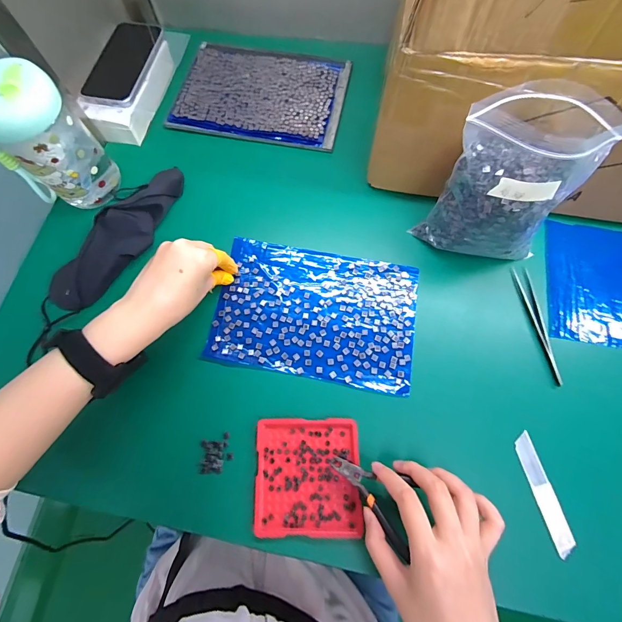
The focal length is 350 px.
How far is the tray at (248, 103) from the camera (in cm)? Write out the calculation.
Opposite edges: (182, 84), (342, 108)
Real size parallel to the image plane: about 24.5 cm
Size in the image = sqrt((342 - 182)^2 + (108 - 84)^2) = 162 px
Distance = focal length * real size / size in the image = 350 * 24.5 / 162 = 52.9 cm
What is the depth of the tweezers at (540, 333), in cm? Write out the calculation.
Opposite edges: (517, 271), (561, 386)
Real size parallel to the image plane: about 13.8 cm
Size in the image = sqrt((561 - 517)^2 + (386 - 271)^2) = 123 px
Distance = focal length * real size / size in the image = 350 * 13.8 / 123 = 39.3 cm
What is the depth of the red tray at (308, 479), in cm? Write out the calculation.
Opposite edges: (307, 419), (307, 537)
Real size parallel to the image plane: about 11.6 cm
Size in the image = 537 - 419 = 118 px
Distance = focal length * real size / size in the image = 350 * 11.6 / 118 = 34.4 cm
